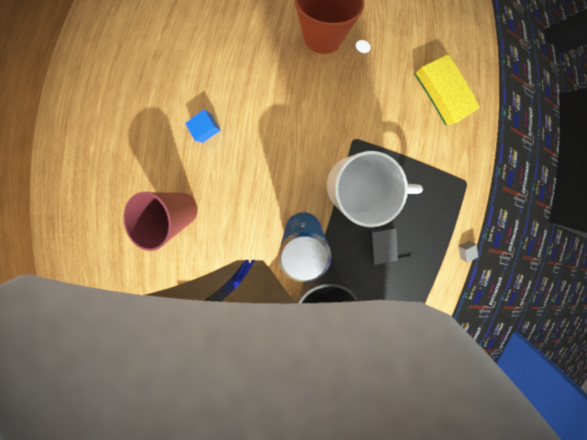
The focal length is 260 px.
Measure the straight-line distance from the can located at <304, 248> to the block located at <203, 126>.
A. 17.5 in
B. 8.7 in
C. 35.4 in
B
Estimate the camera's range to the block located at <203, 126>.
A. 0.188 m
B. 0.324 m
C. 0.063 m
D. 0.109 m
B
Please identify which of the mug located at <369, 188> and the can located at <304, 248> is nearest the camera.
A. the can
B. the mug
A
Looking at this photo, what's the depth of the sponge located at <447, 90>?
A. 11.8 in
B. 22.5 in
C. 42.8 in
A
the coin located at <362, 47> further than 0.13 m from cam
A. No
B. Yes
B
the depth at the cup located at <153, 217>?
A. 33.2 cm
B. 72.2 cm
A
